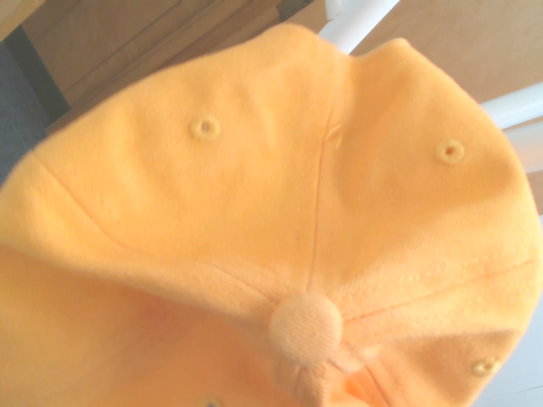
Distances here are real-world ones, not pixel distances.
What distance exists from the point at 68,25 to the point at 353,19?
150.5cm

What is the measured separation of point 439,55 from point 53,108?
1.224 meters

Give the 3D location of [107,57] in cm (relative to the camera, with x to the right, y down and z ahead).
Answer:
(-48.6, -41.7, 152.4)

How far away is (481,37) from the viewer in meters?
1.208

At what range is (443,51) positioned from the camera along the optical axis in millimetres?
1242

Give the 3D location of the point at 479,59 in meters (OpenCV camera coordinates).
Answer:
(0.490, -0.329, 1.228)

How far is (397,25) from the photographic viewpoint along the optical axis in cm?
124.7

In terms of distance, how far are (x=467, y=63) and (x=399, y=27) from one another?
18.4 centimetres

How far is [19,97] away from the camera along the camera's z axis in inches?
68.60

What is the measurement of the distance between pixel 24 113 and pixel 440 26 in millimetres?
1358

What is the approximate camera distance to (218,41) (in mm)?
1419

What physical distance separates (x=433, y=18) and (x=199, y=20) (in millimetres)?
610

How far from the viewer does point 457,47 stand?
1.230 meters

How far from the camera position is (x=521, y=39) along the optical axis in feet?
3.890

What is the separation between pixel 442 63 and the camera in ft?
4.112

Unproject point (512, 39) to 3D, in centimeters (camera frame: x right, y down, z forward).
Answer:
(55.1, -36.6, 119.1)

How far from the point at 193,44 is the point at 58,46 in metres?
0.452

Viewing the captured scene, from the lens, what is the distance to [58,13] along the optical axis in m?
1.520
